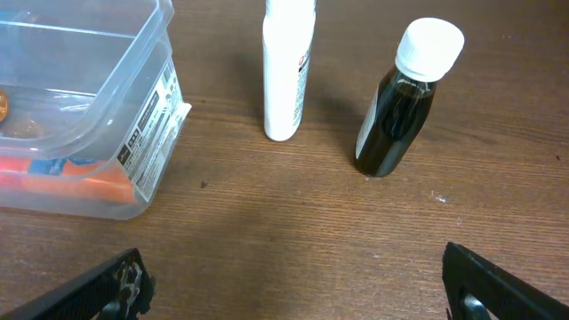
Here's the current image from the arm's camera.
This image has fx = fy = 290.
Measuring horizontal pixel position from the image's left edge, is the white cap at 431,44 nearer to that edge than the white bottle at 295,29?
Answer: No.
To nest the white bottle at 295,29 onto the white cap at 431,44, which horizontal direction must the white bottle at 295,29 move as the camera sees it: right or left?
Answer: Right.
